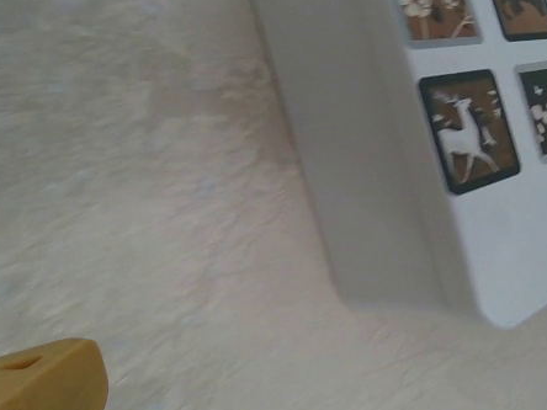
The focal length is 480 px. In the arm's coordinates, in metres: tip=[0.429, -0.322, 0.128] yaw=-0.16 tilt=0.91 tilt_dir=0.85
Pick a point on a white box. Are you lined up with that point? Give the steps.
White box: at (536, 221)
Going straight down, the gripper lands at: (178, 335)
Gap right in the picture ≈ 0.097 m
Gap up in the picture ≈ 0.040 m
Picture right, in the arm's axes = (cos(yaw), sin(yaw)) = (cos(-0.16), sin(-0.16)) = (0.987, -0.159)
Picture up, in the arm's axes = (-sin(yaw), cos(yaw)) = (0.159, 0.987)
Move = gap right × picture right + gap up × picture up = 0.097 × (0.987, -0.159) + 0.040 × (0.159, 0.987) = (0.102, 0.024) m
Goal = tip + move = (0.429, -0.322) + (0.102, 0.024) = (0.531, -0.298) m
Length of the move = √(0.102² + 0.024²) = 0.105 m
Lined up (within 0.02 m)? 0.105 ≥ 0.02, so no
